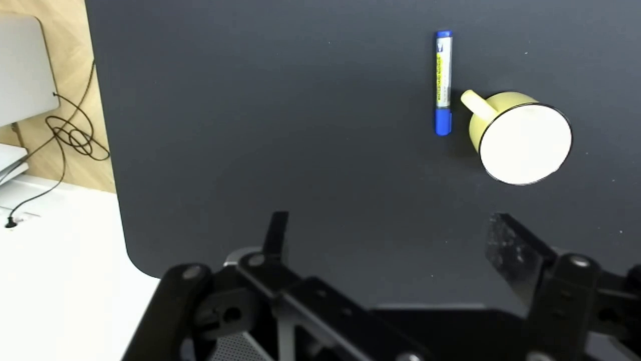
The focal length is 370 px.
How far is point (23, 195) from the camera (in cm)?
141.3
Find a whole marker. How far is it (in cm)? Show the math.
Position in the image: (443, 80)
Opposite edges: (443, 30), (443, 136)
Apparent size = 136 − 30 = 106 px
Real size ≈ 12.9 cm
Distance = focal length × real size ÷ apparent size = 370 × 12.9 ÷ 106 = 45.0 cm
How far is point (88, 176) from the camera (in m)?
1.489
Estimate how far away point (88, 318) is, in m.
1.021
